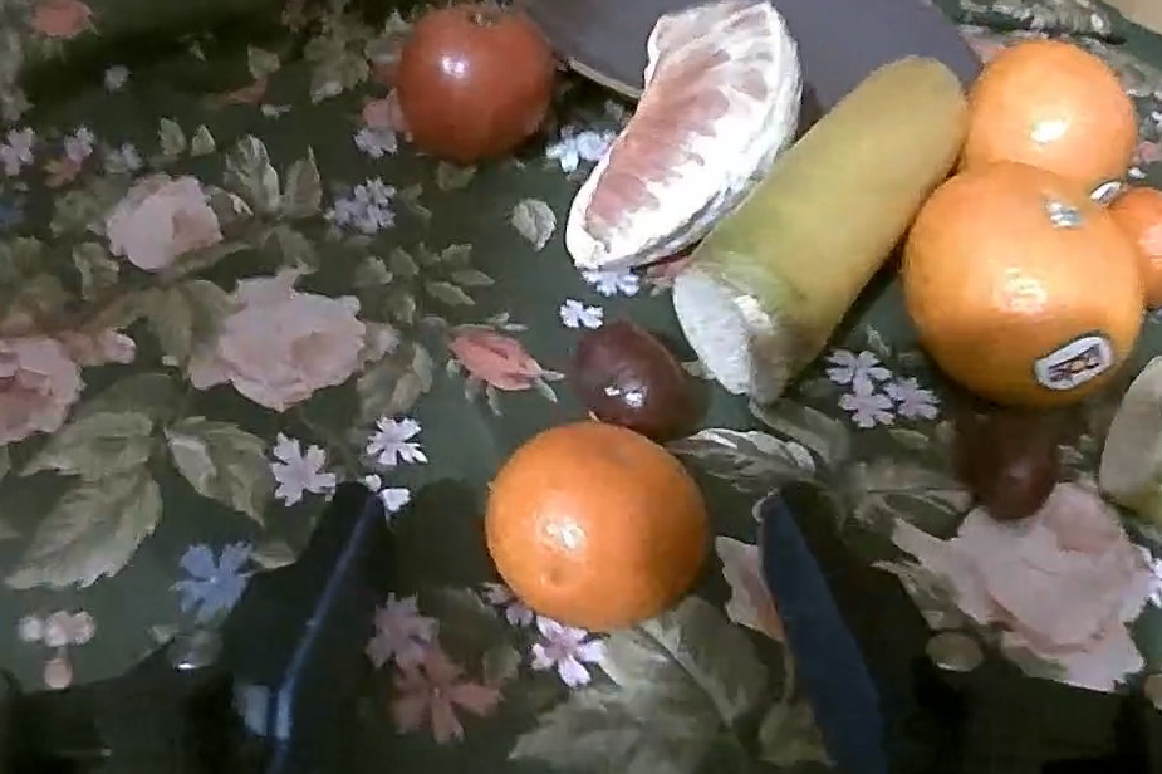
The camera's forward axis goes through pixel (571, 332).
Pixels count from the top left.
1. Express the location of the small mandarin relative to the camera as a 3D vector in centimeters, with the axes being x right, y down, z forward.
(0.3, 3.0, 10.4)
